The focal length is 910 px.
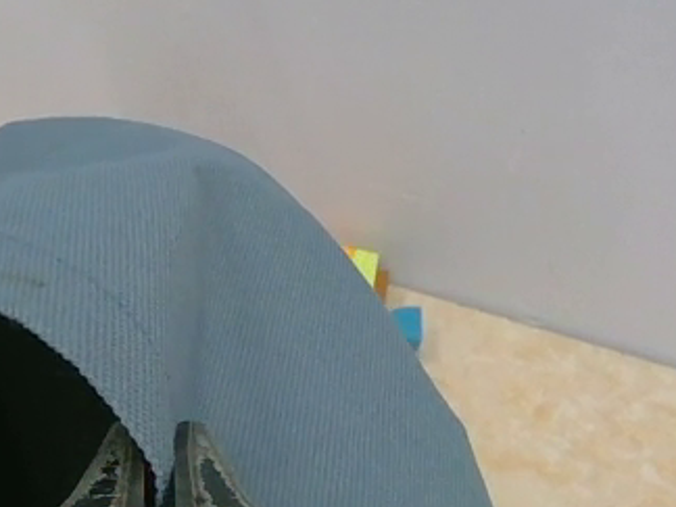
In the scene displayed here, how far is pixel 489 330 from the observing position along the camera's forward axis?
2.392 feet

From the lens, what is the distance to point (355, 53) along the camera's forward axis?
615mm

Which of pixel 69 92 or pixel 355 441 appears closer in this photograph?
pixel 355 441

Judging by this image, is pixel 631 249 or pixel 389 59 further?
pixel 631 249

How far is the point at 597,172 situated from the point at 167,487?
1.859ft

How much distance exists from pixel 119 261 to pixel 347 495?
0.067 meters

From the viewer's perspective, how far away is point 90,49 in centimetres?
64.9

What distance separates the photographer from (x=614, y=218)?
2.170ft

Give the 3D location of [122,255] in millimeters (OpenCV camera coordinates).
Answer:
(-40, 0, 165)

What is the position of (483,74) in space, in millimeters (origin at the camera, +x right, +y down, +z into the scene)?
(89, -114, 608)

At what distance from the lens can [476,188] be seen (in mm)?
668

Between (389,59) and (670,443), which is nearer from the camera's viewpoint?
(389,59)

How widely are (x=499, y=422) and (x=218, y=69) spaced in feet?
1.057

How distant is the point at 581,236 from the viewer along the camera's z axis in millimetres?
678

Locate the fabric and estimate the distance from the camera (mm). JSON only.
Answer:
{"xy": [222, 291], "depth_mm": 190}

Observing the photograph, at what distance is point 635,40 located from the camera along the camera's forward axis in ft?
1.885

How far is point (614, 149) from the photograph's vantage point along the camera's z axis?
62.5cm
